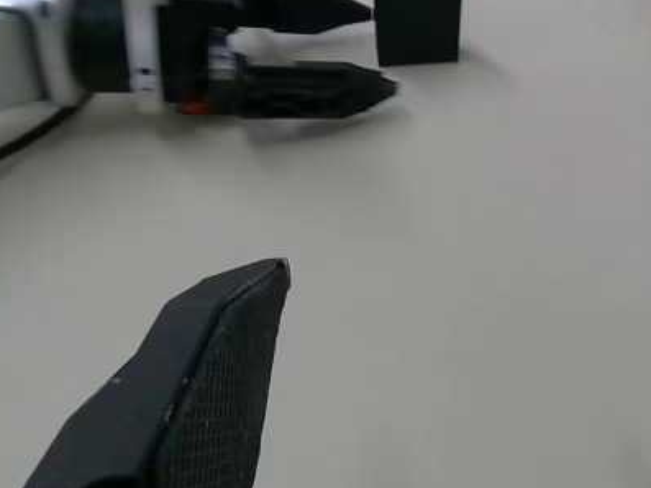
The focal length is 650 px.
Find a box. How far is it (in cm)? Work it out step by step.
Pixel: (417, 7)
Edge pixels: (374, 10), (459, 7)
Span in the image = √((459 - 374)² + (10 - 7)²) = 85 px
Physical span ≈ 4.4 cm
Depth = focal length × physical span / span in the image = 650 × 4.4 / 85 = 33.6 cm
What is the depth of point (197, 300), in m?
0.080
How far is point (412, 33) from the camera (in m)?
0.336
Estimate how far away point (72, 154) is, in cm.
29.7
